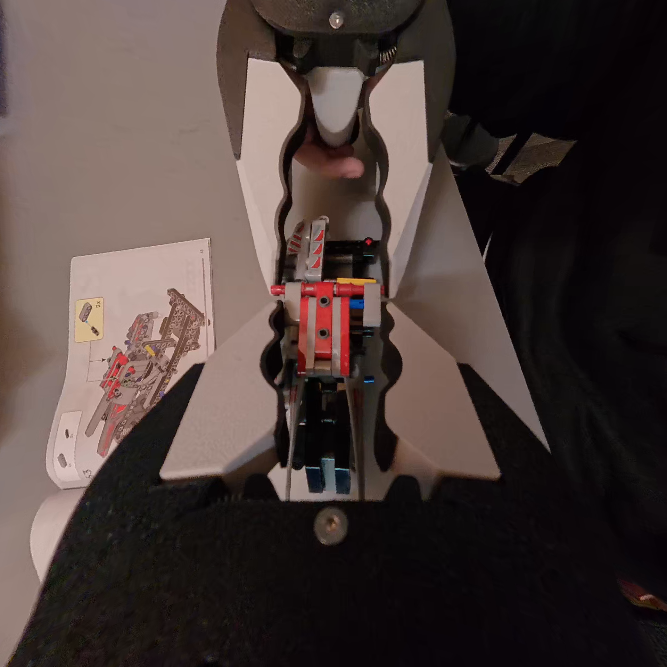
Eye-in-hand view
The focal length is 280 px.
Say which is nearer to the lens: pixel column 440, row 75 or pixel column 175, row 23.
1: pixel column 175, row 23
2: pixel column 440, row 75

2

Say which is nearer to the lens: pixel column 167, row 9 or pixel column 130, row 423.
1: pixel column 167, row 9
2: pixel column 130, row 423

2

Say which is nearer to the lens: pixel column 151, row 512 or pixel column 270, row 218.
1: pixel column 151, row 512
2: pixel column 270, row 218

1

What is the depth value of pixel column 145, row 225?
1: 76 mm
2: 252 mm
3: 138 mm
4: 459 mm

2

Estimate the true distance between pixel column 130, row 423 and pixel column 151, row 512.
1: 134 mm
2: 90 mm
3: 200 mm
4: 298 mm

3

